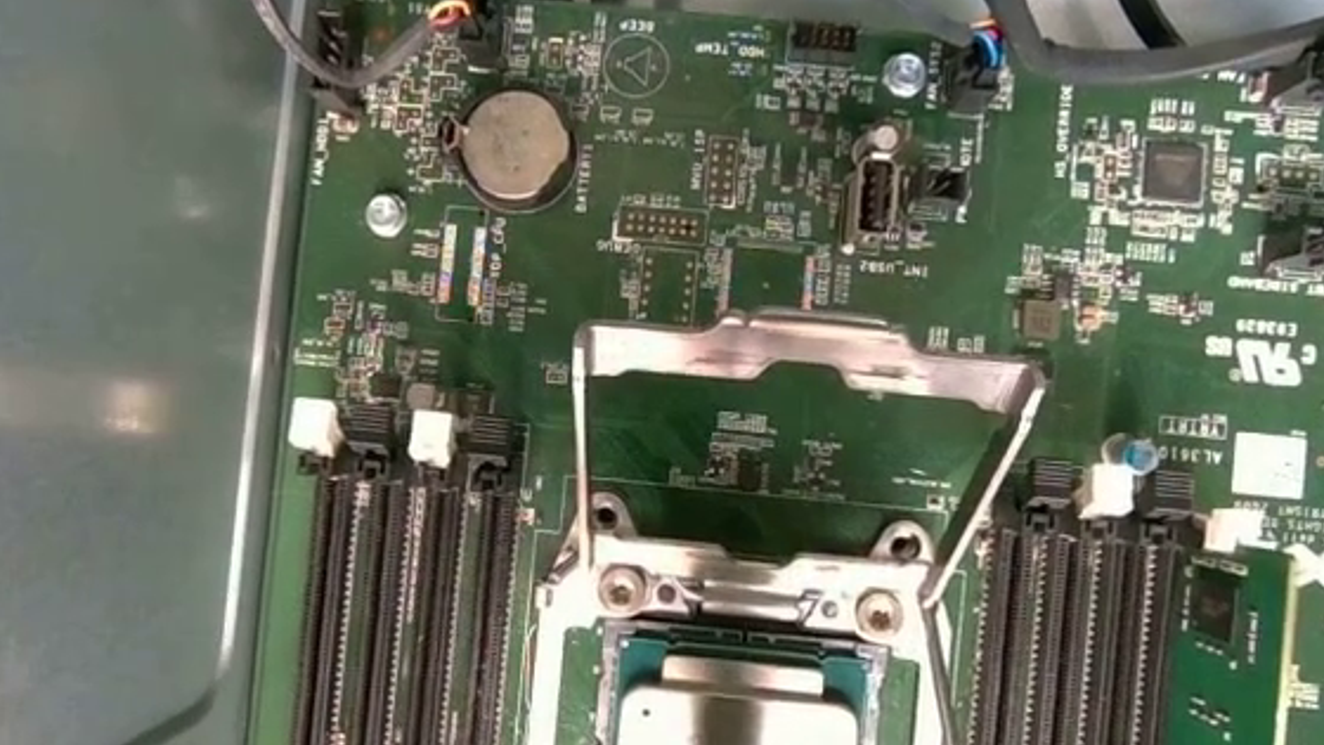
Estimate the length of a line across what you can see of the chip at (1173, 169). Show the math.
Real size ≈ 1.1 cm
Endpoints: (1171, 201), (1175, 140)
Size in pixels = sqrt((1175 - 1171)^2 + (201 - 140)^2) = 61 px
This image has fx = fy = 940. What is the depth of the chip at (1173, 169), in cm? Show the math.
Distance from the camera = focal length * real size / size in pixels = 940 * 1.1 / 61 = 17.0 cm
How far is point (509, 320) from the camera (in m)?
0.175
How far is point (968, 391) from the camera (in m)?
0.124
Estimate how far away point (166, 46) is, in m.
0.133
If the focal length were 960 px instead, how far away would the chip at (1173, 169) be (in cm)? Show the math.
Distance from the camera = focal length * real size / size in pixels = 960 * 1.1 / 61 = 17.3 cm
